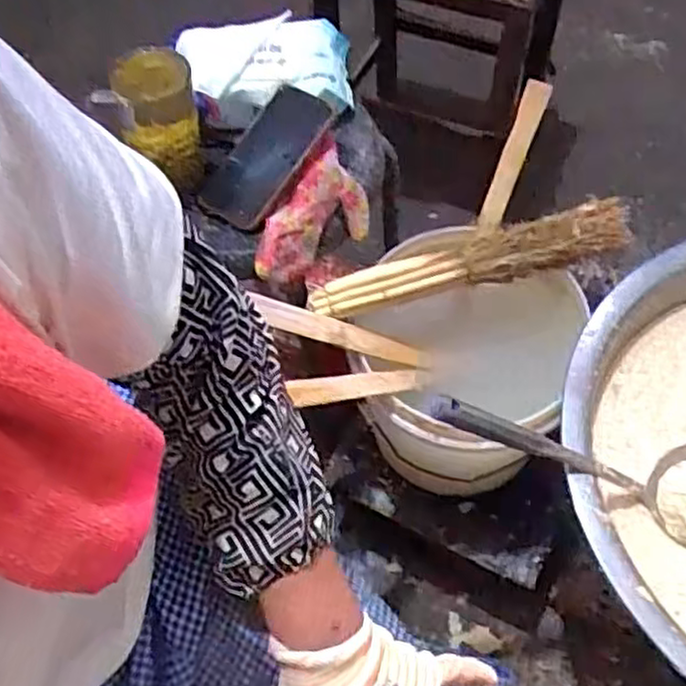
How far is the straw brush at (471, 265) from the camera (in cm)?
77.3
